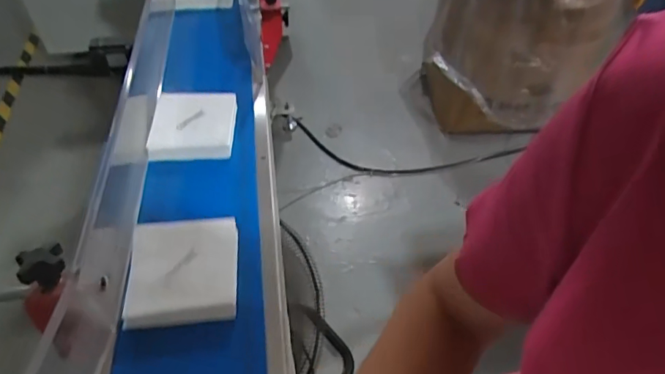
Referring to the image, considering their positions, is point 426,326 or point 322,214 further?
point 322,214

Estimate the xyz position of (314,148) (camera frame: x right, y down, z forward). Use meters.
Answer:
(-0.071, -0.152, 1.903)

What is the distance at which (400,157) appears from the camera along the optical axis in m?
1.866

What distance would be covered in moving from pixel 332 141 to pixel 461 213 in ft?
1.887

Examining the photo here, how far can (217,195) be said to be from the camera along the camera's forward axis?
683mm

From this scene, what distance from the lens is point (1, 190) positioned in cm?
174.6

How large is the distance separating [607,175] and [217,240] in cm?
43.9

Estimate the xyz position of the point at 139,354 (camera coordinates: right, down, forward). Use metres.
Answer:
(-0.198, 0.171, 0.494)

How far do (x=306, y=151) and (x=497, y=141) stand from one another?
29.94 inches

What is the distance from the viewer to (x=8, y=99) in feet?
6.720

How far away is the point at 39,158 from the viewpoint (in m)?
1.820

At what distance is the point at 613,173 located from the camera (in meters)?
0.210

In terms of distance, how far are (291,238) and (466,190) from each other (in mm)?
809

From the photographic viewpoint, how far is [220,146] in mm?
680

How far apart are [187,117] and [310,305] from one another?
84.8cm

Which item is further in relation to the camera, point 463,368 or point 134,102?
point 134,102

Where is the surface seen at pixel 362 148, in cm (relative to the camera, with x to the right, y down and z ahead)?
(11.6, -15.1, 188.7)

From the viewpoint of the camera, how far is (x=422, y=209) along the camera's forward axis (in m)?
1.712

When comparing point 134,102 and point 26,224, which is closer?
point 134,102

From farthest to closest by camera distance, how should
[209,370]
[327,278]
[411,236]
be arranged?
1. [411,236]
2. [327,278]
3. [209,370]

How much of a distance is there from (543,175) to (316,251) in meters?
1.335

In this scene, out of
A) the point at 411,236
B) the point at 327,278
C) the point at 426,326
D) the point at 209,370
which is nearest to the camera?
the point at 426,326

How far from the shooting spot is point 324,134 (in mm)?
1943
